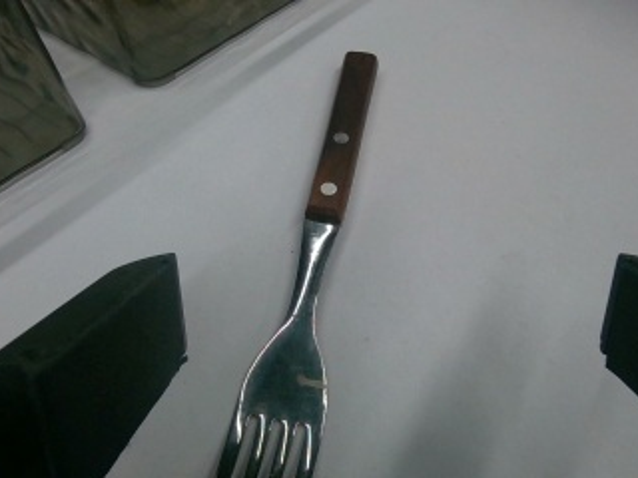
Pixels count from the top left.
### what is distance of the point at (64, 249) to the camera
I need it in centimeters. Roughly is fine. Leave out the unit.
15

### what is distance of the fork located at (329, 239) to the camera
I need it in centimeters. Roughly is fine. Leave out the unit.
15

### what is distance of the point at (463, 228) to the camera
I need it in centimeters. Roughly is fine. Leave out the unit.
16

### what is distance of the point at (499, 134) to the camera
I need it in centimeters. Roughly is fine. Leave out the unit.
19

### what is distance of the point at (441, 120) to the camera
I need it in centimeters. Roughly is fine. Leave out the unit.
19

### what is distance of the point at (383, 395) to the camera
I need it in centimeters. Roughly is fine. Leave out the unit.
12

